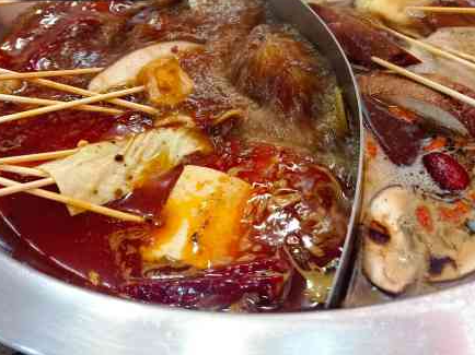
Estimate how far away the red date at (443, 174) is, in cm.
24.6
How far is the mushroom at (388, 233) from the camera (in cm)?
22.5
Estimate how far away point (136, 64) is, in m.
0.308
